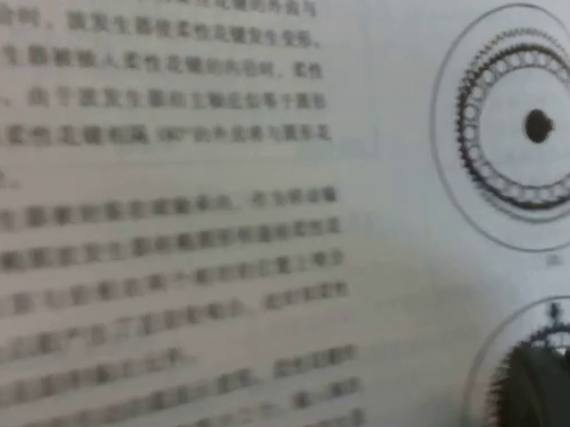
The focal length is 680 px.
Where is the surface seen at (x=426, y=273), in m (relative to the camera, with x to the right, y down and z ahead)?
(0.026, 0.011, 0.126)

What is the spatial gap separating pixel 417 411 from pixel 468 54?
0.071 m

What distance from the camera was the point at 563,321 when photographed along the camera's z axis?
138 mm

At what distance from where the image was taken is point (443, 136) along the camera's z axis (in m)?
0.133

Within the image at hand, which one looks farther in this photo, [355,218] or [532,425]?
[355,218]

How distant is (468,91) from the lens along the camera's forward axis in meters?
0.137

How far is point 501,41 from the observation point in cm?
14.2

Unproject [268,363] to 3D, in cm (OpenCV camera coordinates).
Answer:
(-0.3, 2.4, 10.7)

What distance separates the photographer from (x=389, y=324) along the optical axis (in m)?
0.120

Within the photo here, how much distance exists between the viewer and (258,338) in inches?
4.22

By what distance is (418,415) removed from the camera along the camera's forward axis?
0.387 feet

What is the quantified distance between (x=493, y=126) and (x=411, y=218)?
2.9cm

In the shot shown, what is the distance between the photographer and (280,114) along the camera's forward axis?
0.116 m

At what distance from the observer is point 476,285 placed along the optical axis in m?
0.130

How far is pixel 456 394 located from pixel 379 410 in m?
0.016

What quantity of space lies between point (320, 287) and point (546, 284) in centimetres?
5.3

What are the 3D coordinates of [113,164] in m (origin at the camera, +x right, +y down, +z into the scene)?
(-0.025, -0.007, 0.100)

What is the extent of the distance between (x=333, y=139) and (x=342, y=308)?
30 mm

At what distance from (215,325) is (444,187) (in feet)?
0.177

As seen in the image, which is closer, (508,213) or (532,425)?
(532,425)

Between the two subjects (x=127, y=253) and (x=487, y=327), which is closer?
(x=127, y=253)
